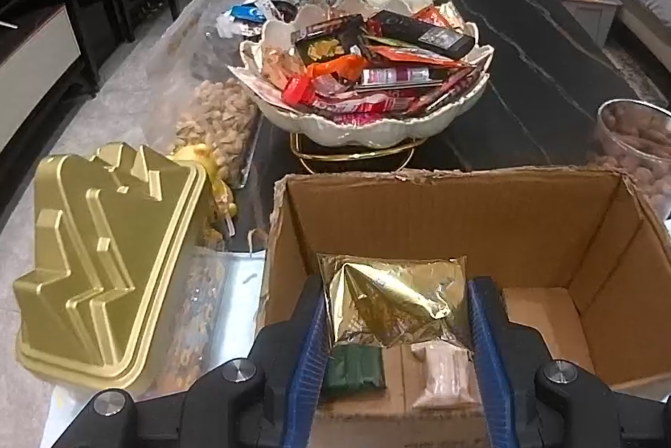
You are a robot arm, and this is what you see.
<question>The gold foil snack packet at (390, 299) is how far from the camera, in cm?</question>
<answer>I'd say 10.7 centimetres.</answer>
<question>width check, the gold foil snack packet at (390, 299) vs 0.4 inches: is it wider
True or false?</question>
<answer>true</answer>
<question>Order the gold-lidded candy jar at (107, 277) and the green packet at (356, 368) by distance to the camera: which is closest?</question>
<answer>That's the gold-lidded candy jar.</answer>
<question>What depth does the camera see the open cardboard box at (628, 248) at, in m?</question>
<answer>Depth: 0.275 metres.</answer>
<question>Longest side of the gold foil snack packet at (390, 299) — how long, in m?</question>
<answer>I'd put the gold foil snack packet at (390, 299) at 0.035 metres.</answer>
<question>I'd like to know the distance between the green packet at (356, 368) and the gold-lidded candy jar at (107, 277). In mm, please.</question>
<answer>Close to 186 millimetres.</answer>
